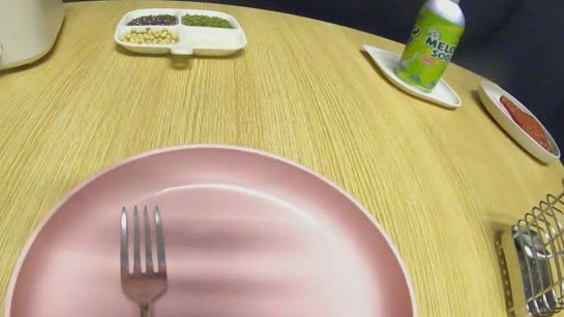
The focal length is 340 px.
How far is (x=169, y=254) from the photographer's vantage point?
164 mm

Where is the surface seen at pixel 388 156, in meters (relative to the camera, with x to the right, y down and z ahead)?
(0.099, -0.005, 0.302)

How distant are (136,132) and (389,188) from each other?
0.672ft

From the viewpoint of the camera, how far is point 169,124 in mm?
255

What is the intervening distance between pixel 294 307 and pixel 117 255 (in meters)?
0.099

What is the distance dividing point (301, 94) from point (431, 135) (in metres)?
0.159

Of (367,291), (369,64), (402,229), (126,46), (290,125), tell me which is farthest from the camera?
(369,64)

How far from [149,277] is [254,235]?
0.216 feet

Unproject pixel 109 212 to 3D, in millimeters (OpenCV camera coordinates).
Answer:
(-94, 33, 165)

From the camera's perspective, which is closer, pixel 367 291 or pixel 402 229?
pixel 367 291

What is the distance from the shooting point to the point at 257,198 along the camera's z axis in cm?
20.9

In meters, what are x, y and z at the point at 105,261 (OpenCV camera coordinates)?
(-0.088, 0.059, 0.147)

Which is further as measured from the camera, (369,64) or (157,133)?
(369,64)

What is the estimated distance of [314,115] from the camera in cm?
32.1

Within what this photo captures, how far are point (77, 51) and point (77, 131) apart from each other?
0.188 meters

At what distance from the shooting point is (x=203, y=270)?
0.531 ft

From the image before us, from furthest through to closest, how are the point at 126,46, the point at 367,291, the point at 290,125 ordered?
the point at 126,46
the point at 290,125
the point at 367,291

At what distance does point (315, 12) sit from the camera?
66.3 cm

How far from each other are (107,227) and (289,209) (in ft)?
0.358

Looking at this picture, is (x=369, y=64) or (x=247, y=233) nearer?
(x=247, y=233)

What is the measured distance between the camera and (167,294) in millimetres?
145

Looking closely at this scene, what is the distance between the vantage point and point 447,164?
331 millimetres

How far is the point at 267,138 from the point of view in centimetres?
27.3
